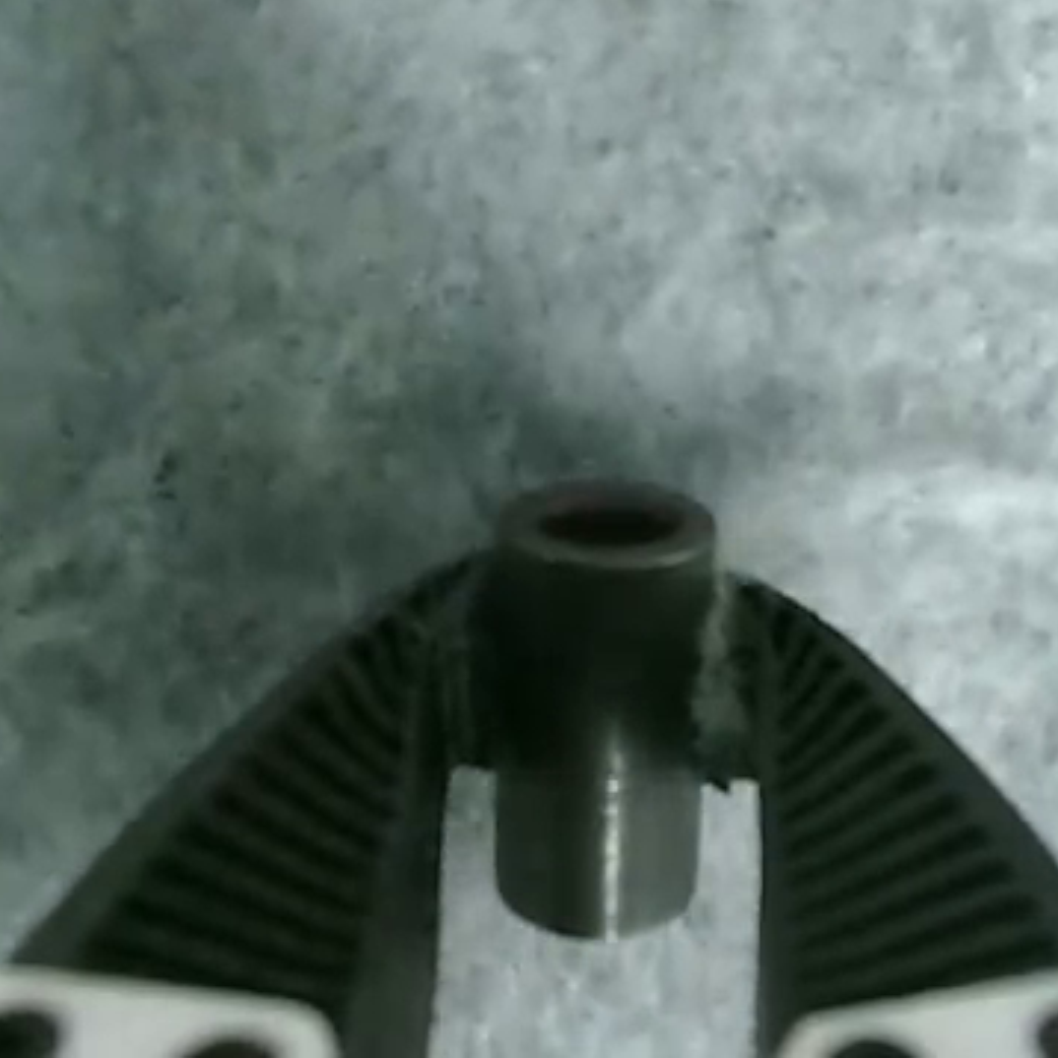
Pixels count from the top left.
How broad is the upright black sleeve in cm? Digits only.
2
Work out how long the upright black sleeve is. Measure in cm. Digits only.
4
i need the depth for the upright black sleeve
Measure in cm. Digits only.
10
